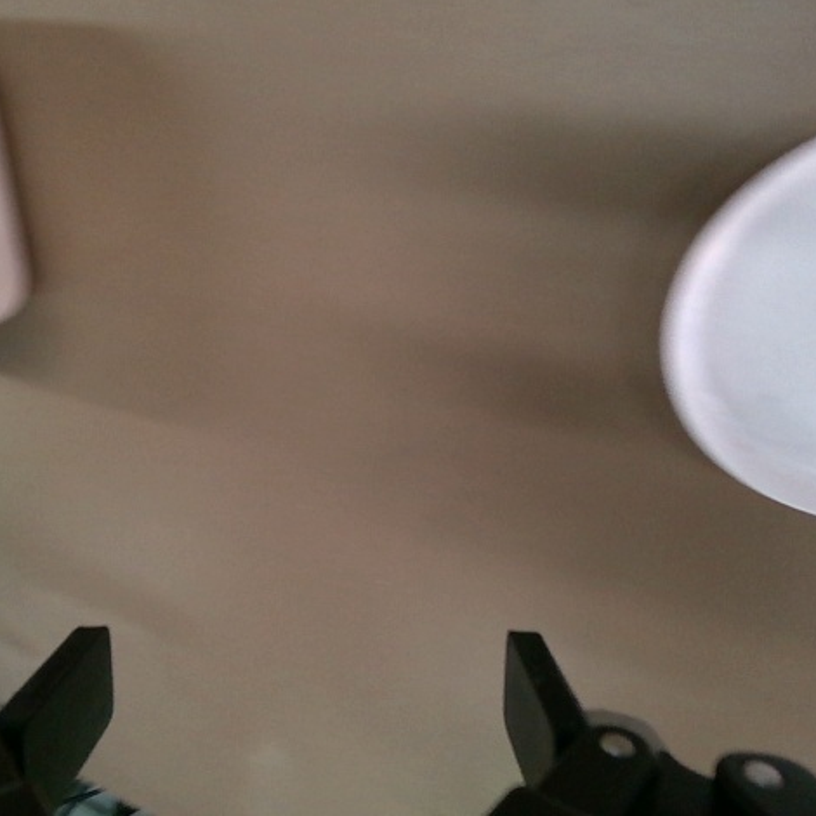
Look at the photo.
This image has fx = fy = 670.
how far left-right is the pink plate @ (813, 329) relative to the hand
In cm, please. 21.8 cm right
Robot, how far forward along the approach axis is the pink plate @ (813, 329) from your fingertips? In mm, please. 146 mm
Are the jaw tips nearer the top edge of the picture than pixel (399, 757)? yes
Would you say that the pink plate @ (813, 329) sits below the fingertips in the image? no
